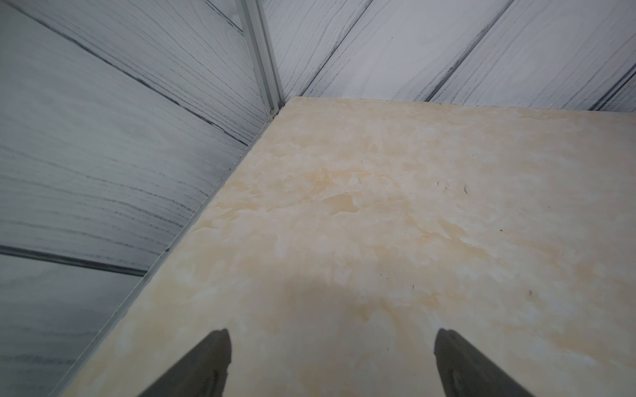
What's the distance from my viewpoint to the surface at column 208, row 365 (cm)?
Maybe 7.6cm.
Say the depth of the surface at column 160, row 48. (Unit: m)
Roughly 0.237m.
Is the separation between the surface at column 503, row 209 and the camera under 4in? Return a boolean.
false
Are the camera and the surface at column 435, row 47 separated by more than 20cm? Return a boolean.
true
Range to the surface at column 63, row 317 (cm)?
18.7cm from the camera.
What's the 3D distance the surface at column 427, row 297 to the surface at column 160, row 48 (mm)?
It comes to 347mm.
